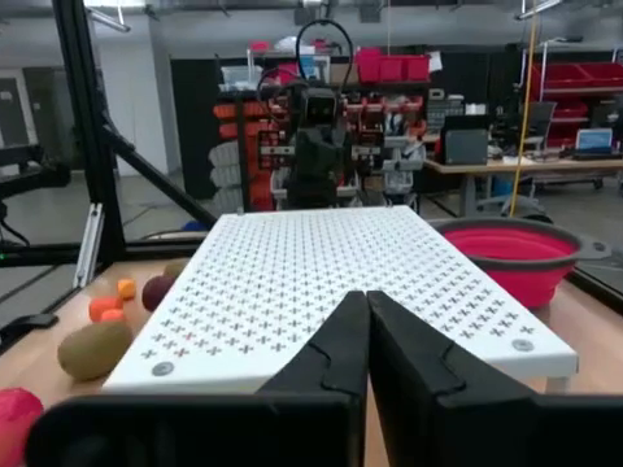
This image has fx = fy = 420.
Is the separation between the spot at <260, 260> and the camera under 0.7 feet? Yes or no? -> No
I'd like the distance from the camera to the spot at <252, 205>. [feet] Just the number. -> 9.9
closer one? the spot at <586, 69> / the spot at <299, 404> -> spot at <299, 404>
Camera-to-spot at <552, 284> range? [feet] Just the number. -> 1.6
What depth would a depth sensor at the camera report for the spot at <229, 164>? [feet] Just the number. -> 9.9
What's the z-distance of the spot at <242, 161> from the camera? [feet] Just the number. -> 9.7
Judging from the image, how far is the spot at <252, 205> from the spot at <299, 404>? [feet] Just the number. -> 9.9
